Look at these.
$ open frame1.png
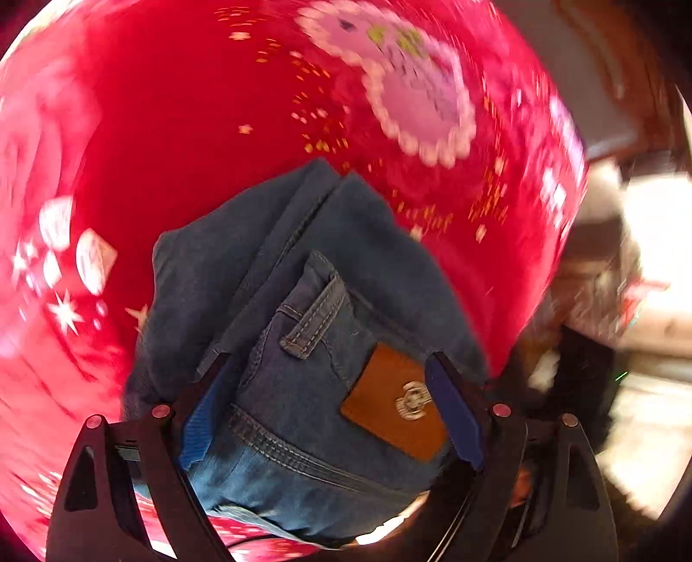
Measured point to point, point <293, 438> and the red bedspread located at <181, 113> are 0.207 metres apart.
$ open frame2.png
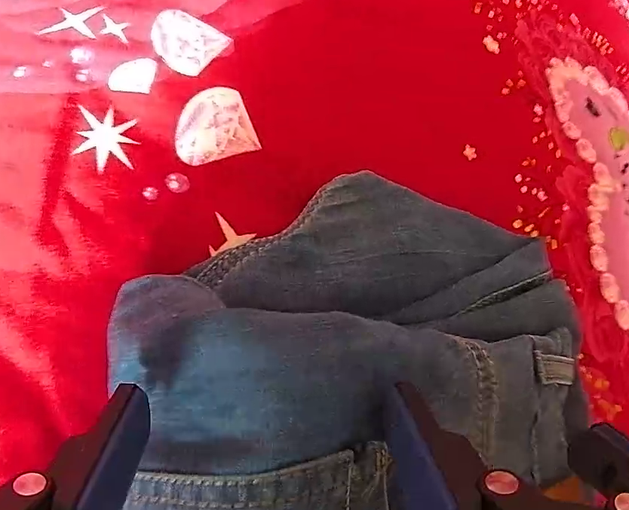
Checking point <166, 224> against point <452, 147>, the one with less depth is point <166, 224>.
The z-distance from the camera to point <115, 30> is 0.176 metres.
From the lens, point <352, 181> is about 0.174 metres away.
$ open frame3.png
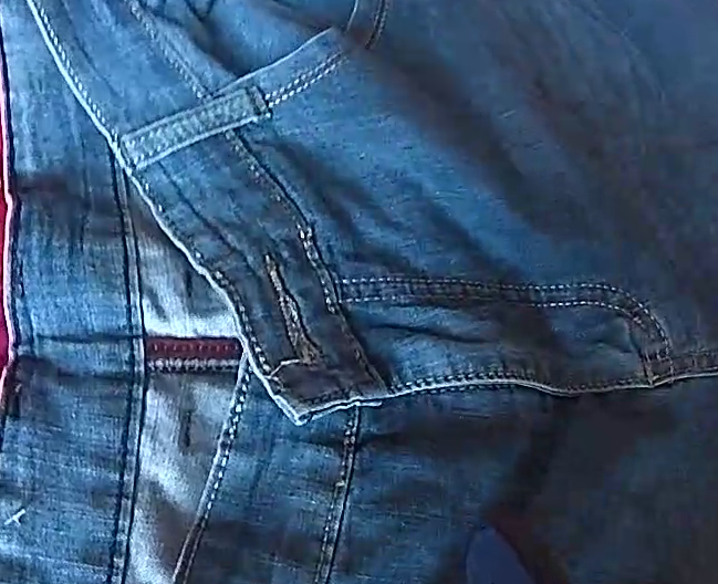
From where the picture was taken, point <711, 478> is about 0.225 metres away.
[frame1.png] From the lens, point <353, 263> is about 0.156 metres away.
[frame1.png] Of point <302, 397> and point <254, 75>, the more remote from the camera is point <254, 75>.
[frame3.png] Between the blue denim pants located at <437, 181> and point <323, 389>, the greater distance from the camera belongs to the blue denim pants located at <437, 181>.
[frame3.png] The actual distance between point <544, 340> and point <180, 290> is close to 0.125 metres.
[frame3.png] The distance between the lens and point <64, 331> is 0.181 metres.
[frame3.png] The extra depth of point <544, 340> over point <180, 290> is 0.037 metres.
